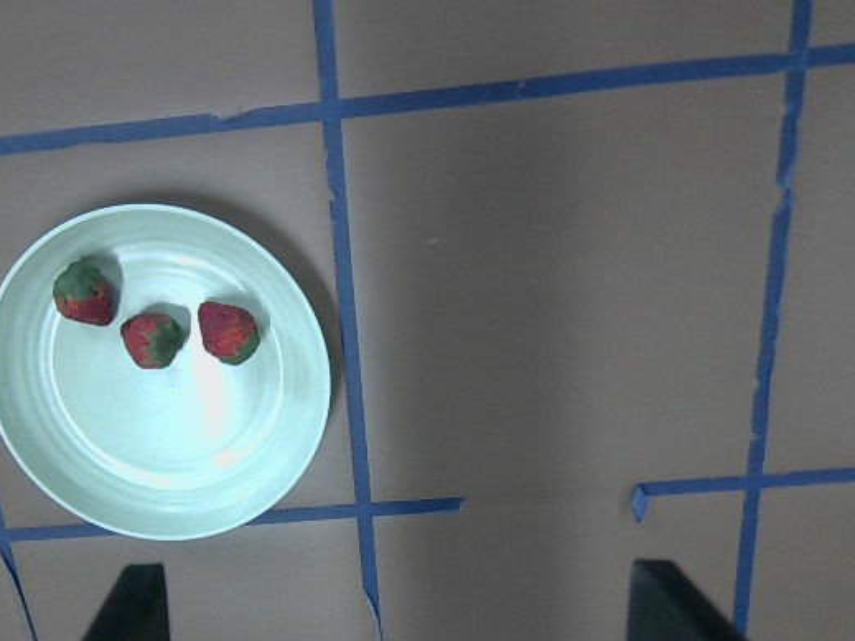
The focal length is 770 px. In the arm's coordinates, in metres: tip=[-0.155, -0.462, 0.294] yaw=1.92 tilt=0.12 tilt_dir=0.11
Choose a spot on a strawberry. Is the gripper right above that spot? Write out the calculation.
Strawberry: at (226, 325)
Going straight down, the gripper lands at: (385, 298)
Error right in the image ≈ -0.087 m
Error up in the image ≈ -0.008 m
Image right, in the arm's axes = (cos(yaw), sin(yaw)) = (cos(1.92), sin(1.92)) = (-0.342, 0.940)
Image up, in the arm's axes = (-sin(yaw), cos(yaw)) = (-0.940, -0.342)
Move = error right * image right + error up * image up = -0.087 * (-0.342, 0.940) + (-0.008) * (-0.940, -0.342) = (0.037, -0.079) m
New position = tip + move = (-0.155, -0.462) + (0.037, -0.079) = (-0.118, -0.541) m
Distance to move = sqrt(0.037^2 + (-0.079)^2) = 0.087 m
Lined up (within 0.02 m)? 0.087 >= 0.02, so no
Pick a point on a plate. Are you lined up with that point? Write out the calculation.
Plate: at (180, 452)
Going straight down, the gripper lands at: (385, 298)
Error right in the image ≈ -0.125 m
Error up in the image ≈ -0.091 m
Image right, in the arm's axes = (cos(yaw), sin(yaw)) = (cos(1.92), sin(1.92)) = (-0.342, 0.940)
Image up, in the arm's axes = (-sin(yaw), cos(yaw)) = (-0.940, -0.342)
Move = error right * image right + error up * image up = -0.125 * (-0.342, 0.940) + (-0.091) * (-0.940, -0.342) = (0.128, -0.086) m
New position = tip + move = (-0.155, -0.462) + (0.128, -0.086) = (-0.027, -0.548) m
Distance to move = sqrt(0.128^2 + (-0.086)^2) = 0.154 m
Lined up (within 0.02 m)? 0.154 >= 0.02, so no
